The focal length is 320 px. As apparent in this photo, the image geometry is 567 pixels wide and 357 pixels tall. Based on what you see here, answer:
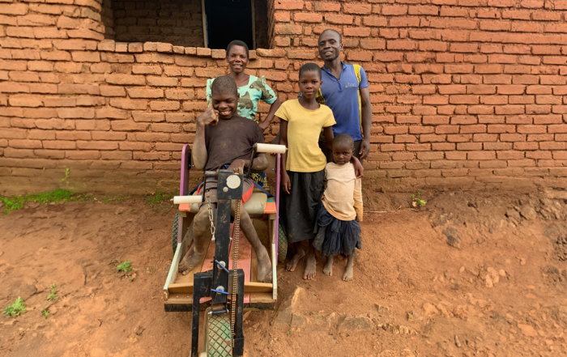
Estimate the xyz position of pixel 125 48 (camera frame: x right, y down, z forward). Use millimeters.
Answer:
(-1727, -1422, 3520)

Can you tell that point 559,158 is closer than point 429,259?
No

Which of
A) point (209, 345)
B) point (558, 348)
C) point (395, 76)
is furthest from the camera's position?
point (395, 76)

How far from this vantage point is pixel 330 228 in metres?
2.87

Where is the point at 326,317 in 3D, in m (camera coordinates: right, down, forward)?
(0.34, 1.08, 2.51)

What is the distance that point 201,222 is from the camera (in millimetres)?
2145

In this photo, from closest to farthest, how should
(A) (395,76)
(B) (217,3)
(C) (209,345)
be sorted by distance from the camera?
(C) (209,345)
(A) (395,76)
(B) (217,3)

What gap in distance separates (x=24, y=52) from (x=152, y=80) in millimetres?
1360

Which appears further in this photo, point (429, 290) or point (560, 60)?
point (560, 60)

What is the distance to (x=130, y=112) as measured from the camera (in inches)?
146

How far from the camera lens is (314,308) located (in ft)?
8.56

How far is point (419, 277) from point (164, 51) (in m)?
3.50

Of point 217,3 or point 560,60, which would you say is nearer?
point 560,60

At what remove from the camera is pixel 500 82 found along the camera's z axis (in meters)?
3.80

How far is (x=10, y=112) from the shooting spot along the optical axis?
364 cm

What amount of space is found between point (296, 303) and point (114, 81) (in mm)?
3053

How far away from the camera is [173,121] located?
3.73 meters

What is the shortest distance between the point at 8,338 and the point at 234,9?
6.02 m

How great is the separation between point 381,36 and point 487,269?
268 cm

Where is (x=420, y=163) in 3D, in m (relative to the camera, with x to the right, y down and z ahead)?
(1.70, -0.18, 3.99)

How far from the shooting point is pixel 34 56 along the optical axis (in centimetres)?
349

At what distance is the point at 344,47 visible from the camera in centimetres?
360

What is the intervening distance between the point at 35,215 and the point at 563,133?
629 cm
